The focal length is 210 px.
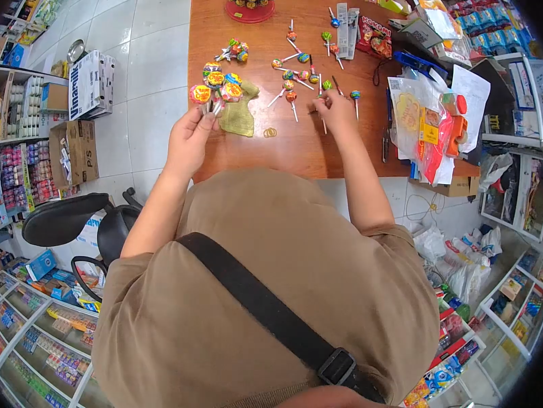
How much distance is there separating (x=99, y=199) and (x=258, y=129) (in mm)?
704

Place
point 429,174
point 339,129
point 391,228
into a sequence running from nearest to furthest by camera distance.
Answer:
point 391,228 < point 339,129 < point 429,174

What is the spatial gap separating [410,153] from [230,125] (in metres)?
0.447

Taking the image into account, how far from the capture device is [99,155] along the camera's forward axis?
115.5 cm

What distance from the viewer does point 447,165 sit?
460mm

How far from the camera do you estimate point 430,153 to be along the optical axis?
42.9cm

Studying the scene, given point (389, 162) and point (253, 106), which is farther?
point (389, 162)

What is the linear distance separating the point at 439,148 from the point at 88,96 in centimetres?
175.0

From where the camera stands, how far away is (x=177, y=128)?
252 mm

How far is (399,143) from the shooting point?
42.9 centimetres

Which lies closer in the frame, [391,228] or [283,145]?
[391,228]

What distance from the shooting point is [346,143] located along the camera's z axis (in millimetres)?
387

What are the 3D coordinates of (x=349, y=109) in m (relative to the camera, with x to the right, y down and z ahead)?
(0.167, -0.195, 0.384)

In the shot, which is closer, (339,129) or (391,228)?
(391,228)

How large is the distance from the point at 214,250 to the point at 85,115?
149.0 cm

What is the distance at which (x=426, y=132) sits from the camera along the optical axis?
0.401 meters

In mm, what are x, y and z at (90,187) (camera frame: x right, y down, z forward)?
(-1347, -107, 1119)

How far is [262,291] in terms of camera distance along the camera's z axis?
0.158 metres

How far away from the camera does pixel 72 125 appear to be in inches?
31.94

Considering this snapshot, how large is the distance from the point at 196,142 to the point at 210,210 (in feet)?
0.316

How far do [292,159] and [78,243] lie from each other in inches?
67.68

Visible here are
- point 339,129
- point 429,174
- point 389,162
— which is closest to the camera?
point 339,129

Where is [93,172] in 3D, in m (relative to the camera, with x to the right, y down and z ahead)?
(-1.274, -0.209, 1.081)
